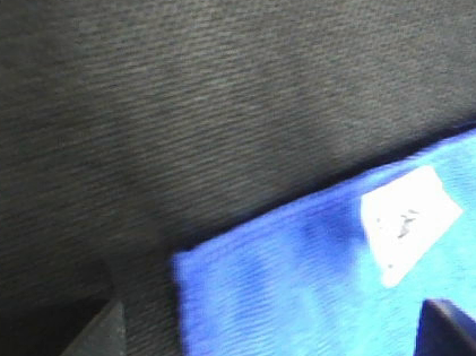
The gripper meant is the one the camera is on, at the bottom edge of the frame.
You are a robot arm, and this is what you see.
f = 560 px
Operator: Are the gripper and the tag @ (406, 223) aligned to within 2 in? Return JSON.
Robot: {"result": true}
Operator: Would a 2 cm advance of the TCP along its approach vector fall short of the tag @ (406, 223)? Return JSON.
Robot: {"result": true}
